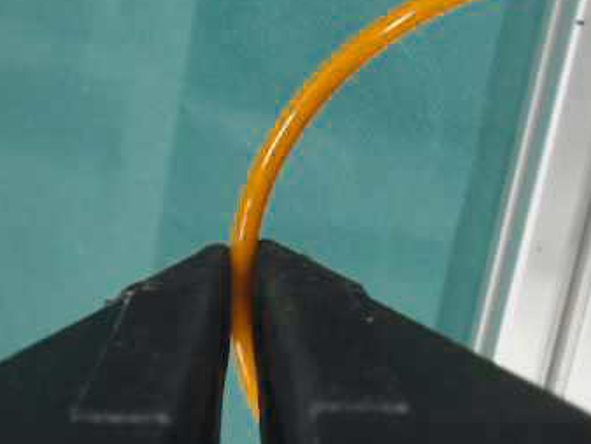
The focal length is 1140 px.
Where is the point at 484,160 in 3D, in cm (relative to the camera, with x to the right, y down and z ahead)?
(5.0, -1.6, 30.2)

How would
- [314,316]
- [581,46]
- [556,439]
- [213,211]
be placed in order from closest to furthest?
[556,439]
[314,316]
[581,46]
[213,211]

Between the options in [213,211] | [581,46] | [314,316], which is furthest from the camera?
[213,211]

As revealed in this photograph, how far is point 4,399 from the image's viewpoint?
87 millimetres

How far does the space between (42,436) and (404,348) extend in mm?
35

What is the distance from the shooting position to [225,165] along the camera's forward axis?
11.78 inches

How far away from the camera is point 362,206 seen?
0.997 feet

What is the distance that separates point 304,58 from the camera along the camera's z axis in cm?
29.3

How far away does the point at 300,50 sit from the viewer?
0.959 ft

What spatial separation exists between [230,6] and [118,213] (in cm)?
6.2

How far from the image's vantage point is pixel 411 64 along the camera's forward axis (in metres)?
0.295

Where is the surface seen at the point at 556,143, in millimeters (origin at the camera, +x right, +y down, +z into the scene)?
(62, -19, 273)

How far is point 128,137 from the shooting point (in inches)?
11.66

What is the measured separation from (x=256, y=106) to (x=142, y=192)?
0.038 m

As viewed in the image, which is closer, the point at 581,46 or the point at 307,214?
the point at 581,46

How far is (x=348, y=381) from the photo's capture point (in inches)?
3.65

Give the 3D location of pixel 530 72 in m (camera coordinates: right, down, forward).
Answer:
(0.060, -0.038, 0.294)

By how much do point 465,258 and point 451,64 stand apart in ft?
0.172

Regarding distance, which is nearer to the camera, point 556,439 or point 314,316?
point 556,439

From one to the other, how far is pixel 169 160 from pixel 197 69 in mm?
25

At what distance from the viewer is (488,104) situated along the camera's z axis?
29.9 cm

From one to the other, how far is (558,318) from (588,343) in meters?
0.010

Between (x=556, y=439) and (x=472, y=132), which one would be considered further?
(x=472, y=132)
